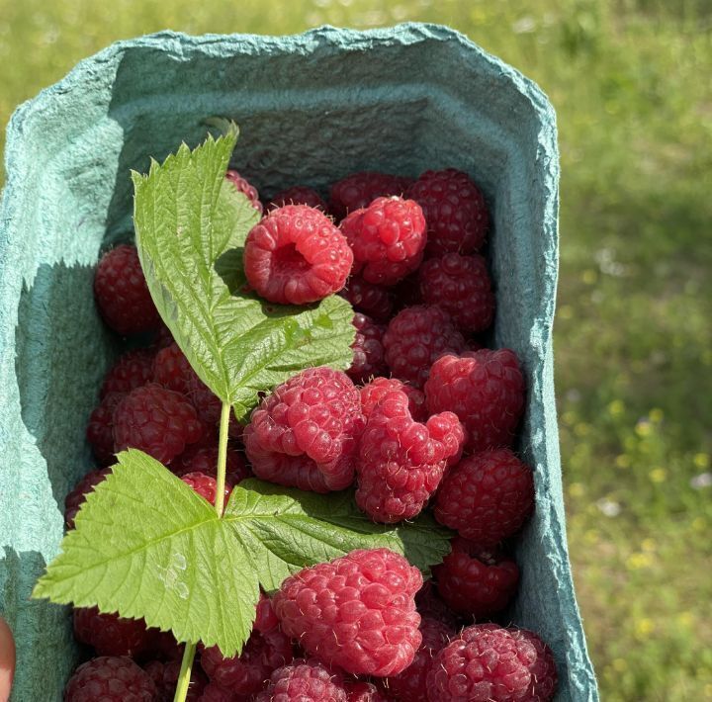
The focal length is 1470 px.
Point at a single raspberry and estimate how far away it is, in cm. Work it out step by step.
Location: (354, 612)
Edges: (273, 598), (419, 620)
Apparent size = √((419 − 273)² + (620 − 598)²) = 148 px
Actual size ≈ 2.3 cm
Depth = focal length × actual size ÷ apparent size = 1470 × 2.3 ÷ 148 = 22.8 cm
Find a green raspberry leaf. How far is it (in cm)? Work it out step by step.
Location: (216, 281)
Edges: (154, 162), (283, 380)
Apparent size = √((283 − 154)² + (380 − 162)²) = 253 px
Actual size ≈ 4.4 cm
Depth = focal length × actual size ÷ apparent size = 1470 × 4.4 ÷ 253 = 25.6 cm
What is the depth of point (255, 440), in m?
0.24
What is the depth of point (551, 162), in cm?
24.3
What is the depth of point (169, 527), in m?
0.23
